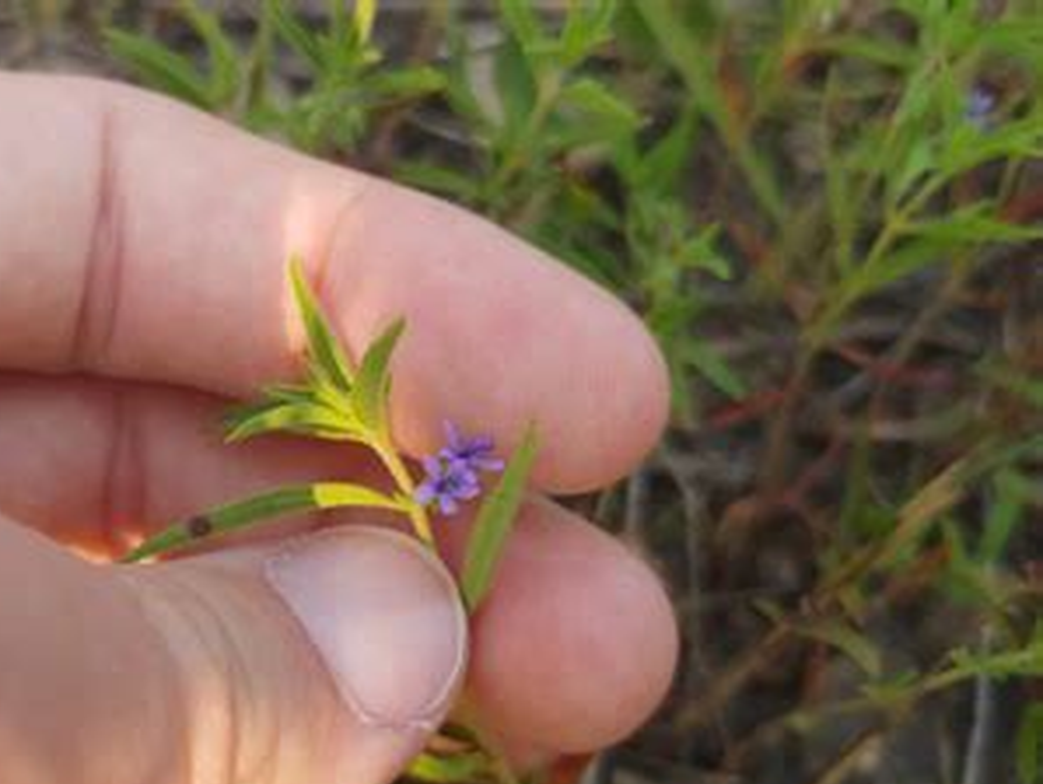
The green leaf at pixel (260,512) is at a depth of 20.1 centimetres.
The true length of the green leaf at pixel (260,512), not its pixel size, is 1.8 centimetres.
